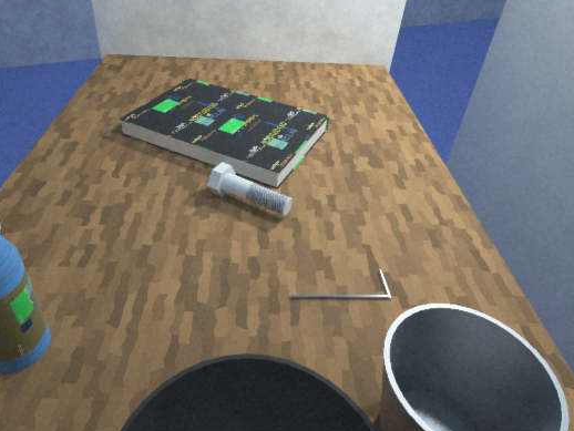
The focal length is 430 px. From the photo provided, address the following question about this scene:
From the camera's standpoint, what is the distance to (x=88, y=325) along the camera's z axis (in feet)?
1.088

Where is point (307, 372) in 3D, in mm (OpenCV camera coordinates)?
(10, 91, 262)

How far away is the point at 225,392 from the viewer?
272 mm

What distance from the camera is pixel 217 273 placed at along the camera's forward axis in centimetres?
38.5

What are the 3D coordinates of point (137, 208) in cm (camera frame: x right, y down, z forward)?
(-15.6, -0.7, 43.9)

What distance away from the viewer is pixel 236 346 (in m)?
0.334

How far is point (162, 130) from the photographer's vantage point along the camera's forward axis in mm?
519

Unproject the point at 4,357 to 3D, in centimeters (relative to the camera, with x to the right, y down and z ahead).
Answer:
(-19.2, 9.6, 28.4)

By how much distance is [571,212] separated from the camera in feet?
2.035

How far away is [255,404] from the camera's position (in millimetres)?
276

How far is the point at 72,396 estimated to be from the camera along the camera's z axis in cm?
29.1

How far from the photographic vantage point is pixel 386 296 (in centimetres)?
38.3
